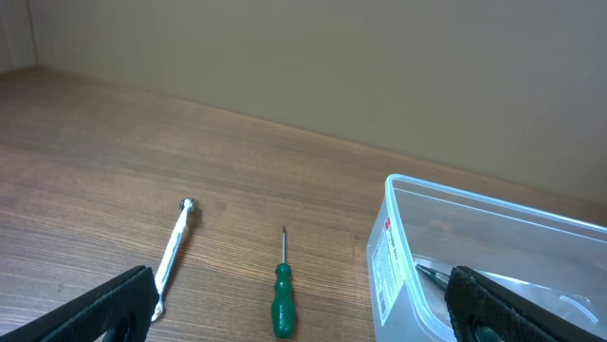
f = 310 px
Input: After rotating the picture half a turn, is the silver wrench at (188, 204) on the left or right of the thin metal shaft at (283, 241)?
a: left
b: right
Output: b: right
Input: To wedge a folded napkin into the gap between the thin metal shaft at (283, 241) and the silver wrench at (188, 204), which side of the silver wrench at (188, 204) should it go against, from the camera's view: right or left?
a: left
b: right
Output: b: right
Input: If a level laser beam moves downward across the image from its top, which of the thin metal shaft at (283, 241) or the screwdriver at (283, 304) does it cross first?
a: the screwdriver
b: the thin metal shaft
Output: b: the thin metal shaft
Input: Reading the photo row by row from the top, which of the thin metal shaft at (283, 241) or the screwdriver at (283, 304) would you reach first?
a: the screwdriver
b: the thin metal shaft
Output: b: the thin metal shaft
